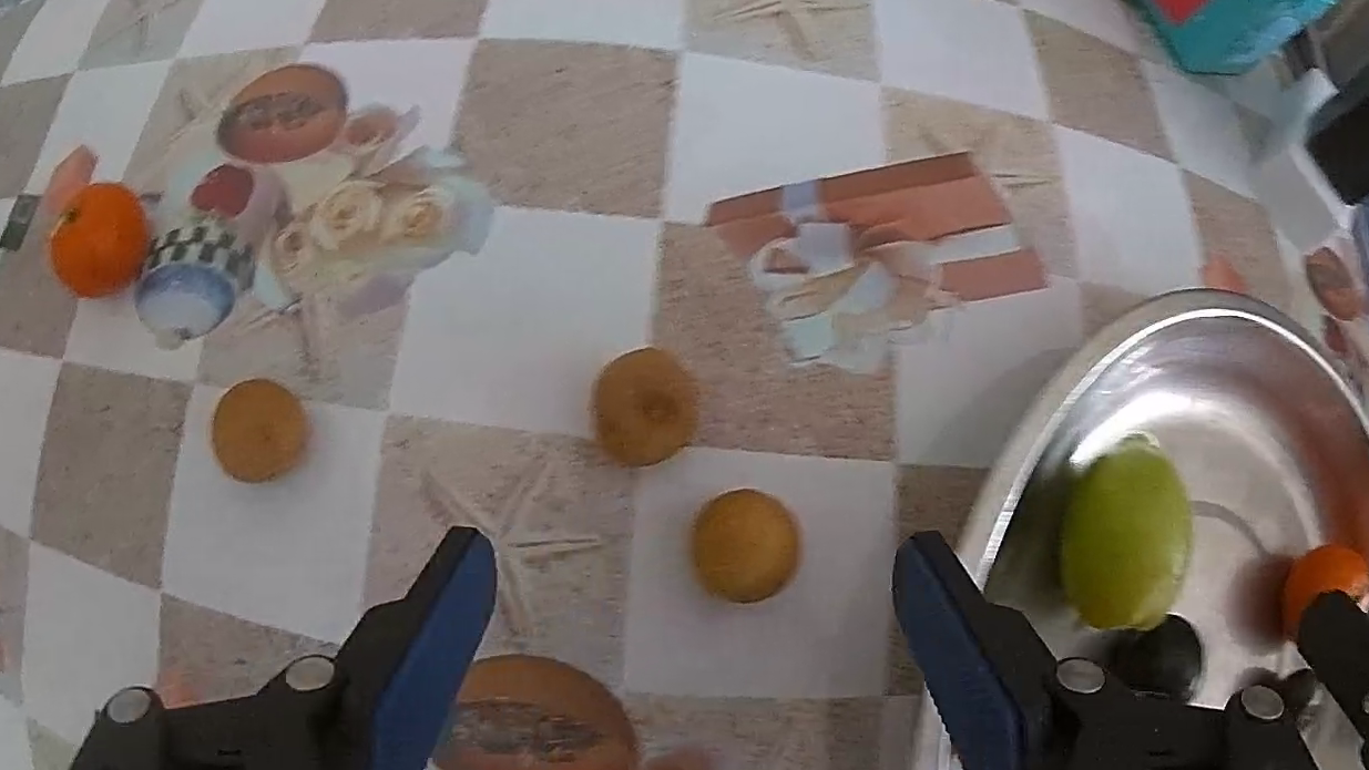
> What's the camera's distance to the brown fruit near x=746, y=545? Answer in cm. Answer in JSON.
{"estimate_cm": 14}
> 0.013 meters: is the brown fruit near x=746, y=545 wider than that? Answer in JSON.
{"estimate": true}
